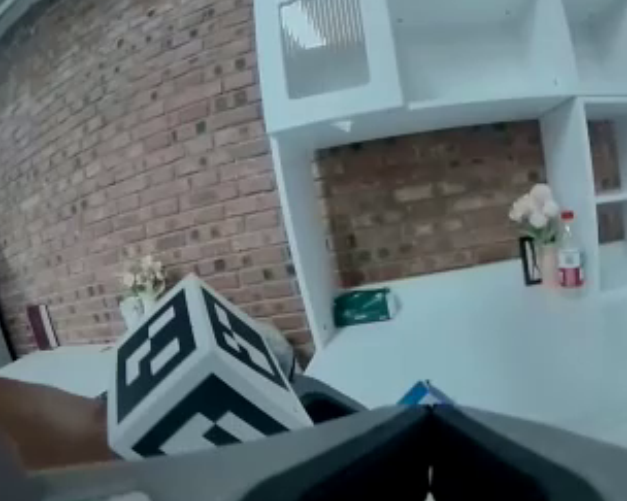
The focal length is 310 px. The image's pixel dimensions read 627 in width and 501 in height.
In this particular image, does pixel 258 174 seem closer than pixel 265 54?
No

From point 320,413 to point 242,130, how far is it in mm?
1009

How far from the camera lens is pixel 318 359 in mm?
727

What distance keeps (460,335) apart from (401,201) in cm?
47.8

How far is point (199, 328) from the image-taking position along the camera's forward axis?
0.128 m

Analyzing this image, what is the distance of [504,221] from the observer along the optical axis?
85.9 centimetres

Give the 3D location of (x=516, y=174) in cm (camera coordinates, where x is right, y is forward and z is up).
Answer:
(63.0, 82.1, 25.2)

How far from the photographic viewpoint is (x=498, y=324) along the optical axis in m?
0.617

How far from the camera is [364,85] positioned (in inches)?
24.31

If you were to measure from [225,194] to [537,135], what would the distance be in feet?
3.506

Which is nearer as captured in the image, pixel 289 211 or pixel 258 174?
pixel 289 211

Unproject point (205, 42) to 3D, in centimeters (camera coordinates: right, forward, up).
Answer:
(-43.7, 104.8, 72.7)

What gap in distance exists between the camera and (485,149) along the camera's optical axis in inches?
33.04

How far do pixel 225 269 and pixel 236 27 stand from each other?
84.3 centimetres

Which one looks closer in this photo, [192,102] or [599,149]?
[599,149]

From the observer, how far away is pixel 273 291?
1.122 metres

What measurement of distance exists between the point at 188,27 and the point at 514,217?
131.5 cm

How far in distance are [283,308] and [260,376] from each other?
1.003m

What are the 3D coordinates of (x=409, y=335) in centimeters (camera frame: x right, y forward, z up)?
(22.3, 71.6, -20.9)

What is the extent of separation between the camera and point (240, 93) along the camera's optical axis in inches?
40.96

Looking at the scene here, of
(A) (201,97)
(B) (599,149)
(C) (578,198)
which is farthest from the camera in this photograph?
(A) (201,97)

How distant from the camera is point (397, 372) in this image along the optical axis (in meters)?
0.572

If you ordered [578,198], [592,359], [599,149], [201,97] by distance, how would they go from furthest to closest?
[201,97] → [599,149] → [578,198] → [592,359]
